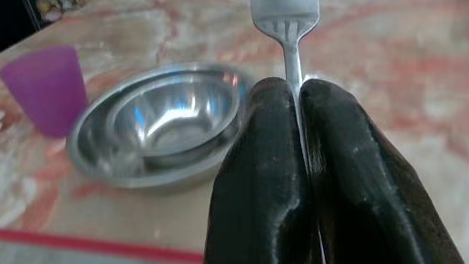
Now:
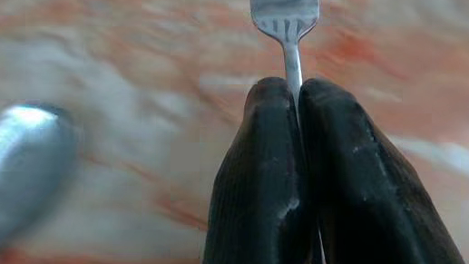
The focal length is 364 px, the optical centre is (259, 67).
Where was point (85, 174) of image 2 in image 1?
hidden
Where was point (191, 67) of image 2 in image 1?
[358, 70]
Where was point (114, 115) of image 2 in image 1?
hidden
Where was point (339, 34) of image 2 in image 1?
[428, 57]
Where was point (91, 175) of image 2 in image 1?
hidden
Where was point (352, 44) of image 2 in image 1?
[435, 61]
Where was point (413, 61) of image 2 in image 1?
[468, 67]
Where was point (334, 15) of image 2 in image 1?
[423, 50]
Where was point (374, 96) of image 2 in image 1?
[450, 79]
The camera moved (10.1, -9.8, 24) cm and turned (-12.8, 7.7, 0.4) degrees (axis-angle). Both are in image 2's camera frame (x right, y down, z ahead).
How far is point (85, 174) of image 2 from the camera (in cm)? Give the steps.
Same point in image 1: hidden, so can't triangulate
Depth ≈ 16.1 cm
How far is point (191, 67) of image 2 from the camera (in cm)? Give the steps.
Same point in image 1: (358, 70)
Lens distortion: small
Without the rotation = (358, 70) rotated by (12.8, -7.7, -0.4) degrees = (308, -12)
Disparity in x = 308 − 191 = 117 px
Pixels from centre = 308 − 259 = 49 px
Depth = (focal length × move right − pixels from centre × move ahead) ÷ disparity = (364 × 10.1 − 49 × 24) ÷ 117 = (3676.4 − 1176) ÷ 117 = 2500.4 ÷ 117 = 21.4 cm
